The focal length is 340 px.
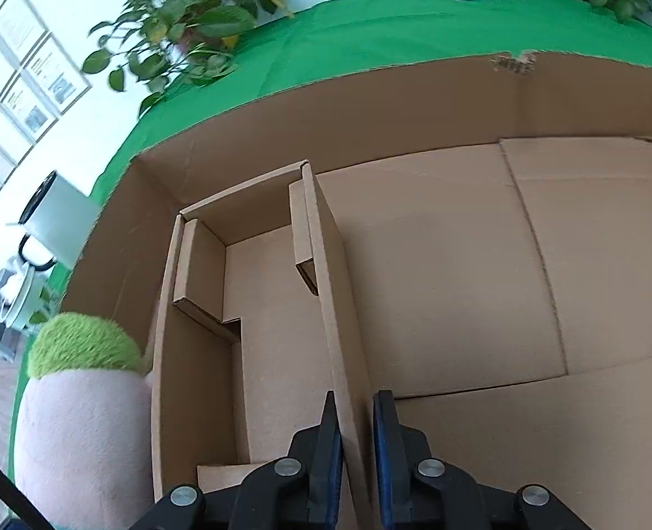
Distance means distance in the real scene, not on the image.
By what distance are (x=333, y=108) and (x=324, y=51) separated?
32.3 cm

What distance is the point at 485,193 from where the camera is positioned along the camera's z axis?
0.185m

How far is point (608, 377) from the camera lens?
0.108 metres

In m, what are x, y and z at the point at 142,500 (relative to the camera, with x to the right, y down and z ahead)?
(-0.074, 0.086, 0.093)

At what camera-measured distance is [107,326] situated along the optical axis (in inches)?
5.29

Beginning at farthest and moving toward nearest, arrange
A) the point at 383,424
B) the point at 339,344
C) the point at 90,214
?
1. the point at 90,214
2. the point at 339,344
3. the point at 383,424

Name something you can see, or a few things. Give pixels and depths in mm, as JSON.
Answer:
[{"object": "small cardboard divider tray", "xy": [270, 315], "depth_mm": 155}]

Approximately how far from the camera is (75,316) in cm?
12.8

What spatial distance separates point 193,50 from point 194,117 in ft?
0.899

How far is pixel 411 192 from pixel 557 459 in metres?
0.168

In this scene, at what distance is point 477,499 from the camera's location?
54mm

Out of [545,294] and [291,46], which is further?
[291,46]

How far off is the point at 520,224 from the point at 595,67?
0.401 feet

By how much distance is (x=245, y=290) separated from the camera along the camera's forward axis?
164mm

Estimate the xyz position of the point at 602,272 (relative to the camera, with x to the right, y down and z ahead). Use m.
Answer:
(0.141, -0.002, 0.133)

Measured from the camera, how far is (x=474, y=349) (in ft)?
0.462

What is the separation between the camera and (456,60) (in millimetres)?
158
